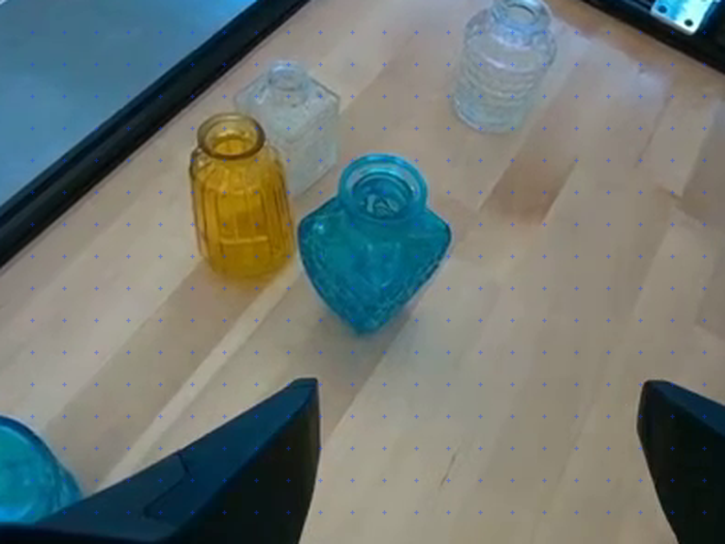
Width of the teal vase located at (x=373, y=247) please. About 0.076m
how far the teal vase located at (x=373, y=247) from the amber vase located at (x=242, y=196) About 0.088m
